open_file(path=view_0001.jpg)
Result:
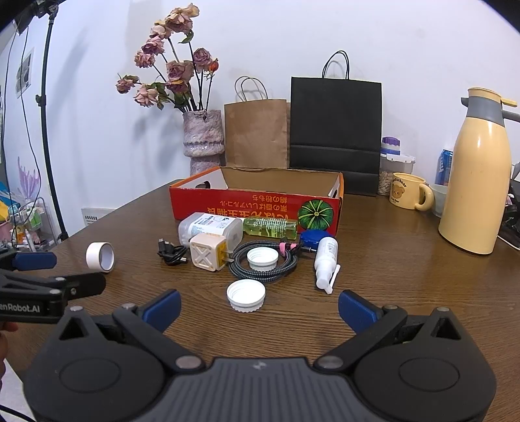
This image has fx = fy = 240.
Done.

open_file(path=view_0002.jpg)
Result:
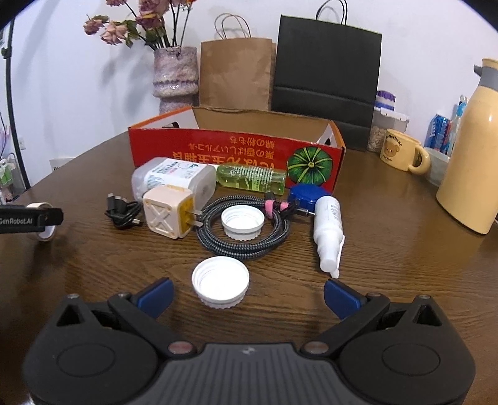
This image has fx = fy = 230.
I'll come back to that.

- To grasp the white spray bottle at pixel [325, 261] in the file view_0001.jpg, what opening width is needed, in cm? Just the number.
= 3.1
